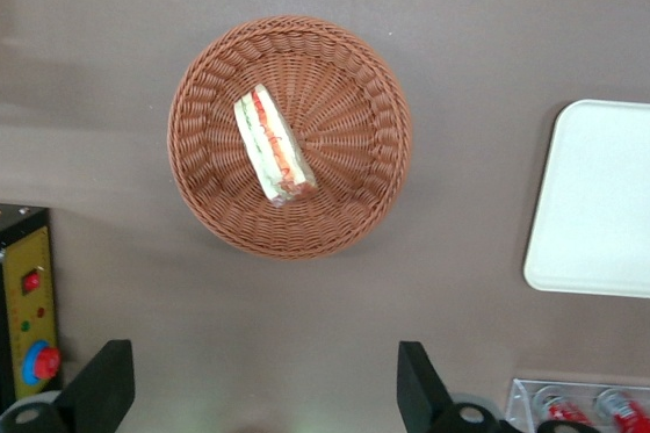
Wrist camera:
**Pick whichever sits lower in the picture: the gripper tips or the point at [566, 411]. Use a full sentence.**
In the picture, the point at [566, 411] appears lower than the gripper tips.

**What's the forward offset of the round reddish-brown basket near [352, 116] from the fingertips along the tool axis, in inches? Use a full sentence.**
The fingertips would draw level with the round reddish-brown basket near [352, 116] after a forward move of 17.0 in.

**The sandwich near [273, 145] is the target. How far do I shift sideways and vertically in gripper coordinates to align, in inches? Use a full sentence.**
To line the gripper up with the sandwich near [273, 145] in its own frame, it should move 0.7 in left and 2.3 in up.

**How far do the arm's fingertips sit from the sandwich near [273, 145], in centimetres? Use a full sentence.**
The Euclidean distance from the gripper fingertips to the sandwich near [273, 145] is 35.7 cm.

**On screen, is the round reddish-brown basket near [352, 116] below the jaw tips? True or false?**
False.

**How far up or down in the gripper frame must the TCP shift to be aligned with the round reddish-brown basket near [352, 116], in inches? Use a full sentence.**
The TCP, moving up or down in gripper coordinates to center on the round reddish-brown basket near [352, 116], needs to go 3.6 in up.

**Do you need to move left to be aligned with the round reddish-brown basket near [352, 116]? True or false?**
False

